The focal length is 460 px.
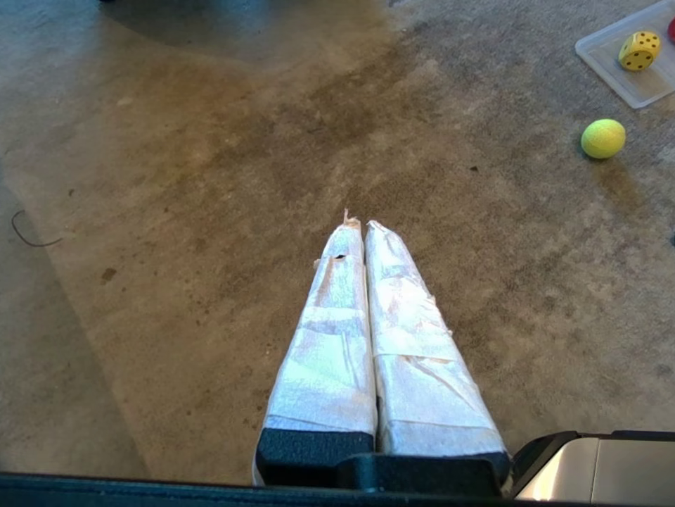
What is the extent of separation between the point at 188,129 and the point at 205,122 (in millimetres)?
34

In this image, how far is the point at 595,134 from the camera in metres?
0.787

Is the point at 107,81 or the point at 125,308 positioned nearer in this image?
the point at 125,308

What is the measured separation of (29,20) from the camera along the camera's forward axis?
2.965ft

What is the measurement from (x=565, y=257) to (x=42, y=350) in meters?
0.827

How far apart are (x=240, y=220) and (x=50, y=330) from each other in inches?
13.16

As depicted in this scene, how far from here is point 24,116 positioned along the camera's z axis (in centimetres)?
81.4

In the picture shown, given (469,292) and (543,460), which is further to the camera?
(469,292)

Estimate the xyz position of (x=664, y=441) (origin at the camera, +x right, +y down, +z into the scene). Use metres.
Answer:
(0.292, 0.169, 0.416)

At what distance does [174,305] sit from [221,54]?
0.507m

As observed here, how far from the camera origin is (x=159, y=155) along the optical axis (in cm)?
79.3

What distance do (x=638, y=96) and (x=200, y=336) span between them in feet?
2.952

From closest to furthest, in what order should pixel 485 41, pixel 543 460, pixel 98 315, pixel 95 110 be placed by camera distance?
pixel 543 460 < pixel 98 315 < pixel 95 110 < pixel 485 41

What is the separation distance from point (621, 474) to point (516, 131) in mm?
607

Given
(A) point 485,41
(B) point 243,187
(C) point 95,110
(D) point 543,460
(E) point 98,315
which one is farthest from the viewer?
(A) point 485,41

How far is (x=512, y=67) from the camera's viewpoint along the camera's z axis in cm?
89.9

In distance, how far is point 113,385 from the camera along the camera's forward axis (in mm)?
645

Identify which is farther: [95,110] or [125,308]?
[95,110]

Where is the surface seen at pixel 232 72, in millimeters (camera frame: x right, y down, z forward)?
(-203, -347, 870)

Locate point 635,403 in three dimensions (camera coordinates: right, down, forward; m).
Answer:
(0.428, 0.217, 0.669)

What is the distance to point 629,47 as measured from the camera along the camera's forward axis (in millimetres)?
871

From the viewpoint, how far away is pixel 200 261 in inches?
28.42

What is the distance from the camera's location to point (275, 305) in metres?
0.700
